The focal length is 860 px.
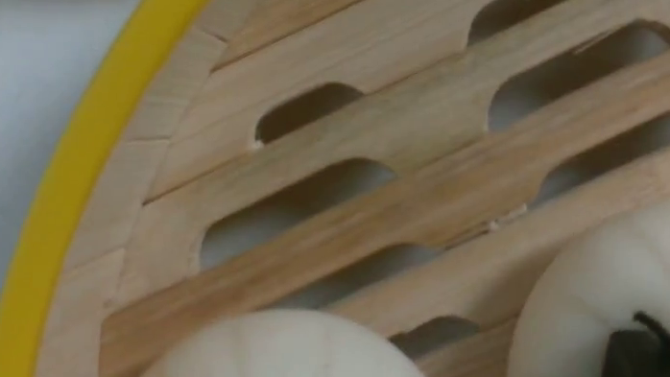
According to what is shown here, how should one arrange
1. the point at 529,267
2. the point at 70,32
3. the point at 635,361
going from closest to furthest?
1. the point at 635,361
2. the point at 529,267
3. the point at 70,32

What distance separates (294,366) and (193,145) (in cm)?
4.8

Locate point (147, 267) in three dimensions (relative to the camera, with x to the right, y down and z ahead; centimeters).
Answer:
(-3.1, 1.3, 14.4)

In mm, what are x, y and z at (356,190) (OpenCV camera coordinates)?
(4, 0, 146)

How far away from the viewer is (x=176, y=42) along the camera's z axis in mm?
118

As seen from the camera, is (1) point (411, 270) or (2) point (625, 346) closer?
(2) point (625, 346)

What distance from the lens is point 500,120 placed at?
0.144m

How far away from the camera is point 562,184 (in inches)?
5.61

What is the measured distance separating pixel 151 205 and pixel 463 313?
0.054 m

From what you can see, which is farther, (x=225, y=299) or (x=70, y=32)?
(x=70, y=32)

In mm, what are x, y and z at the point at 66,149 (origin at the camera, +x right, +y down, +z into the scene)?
(-36, -5, 118)

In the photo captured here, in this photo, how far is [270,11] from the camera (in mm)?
141

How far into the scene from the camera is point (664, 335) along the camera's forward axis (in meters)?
0.110

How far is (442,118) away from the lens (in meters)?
0.141

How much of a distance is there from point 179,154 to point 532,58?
0.060 m

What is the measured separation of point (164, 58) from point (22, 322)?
0.039 m

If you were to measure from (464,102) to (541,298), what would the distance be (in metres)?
0.037

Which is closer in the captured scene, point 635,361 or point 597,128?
point 635,361

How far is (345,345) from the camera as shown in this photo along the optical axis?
0.114 meters

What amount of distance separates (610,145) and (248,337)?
0.069 m

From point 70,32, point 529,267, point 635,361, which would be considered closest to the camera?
point 635,361

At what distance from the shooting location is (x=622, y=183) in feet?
0.455

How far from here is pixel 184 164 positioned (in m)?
0.143
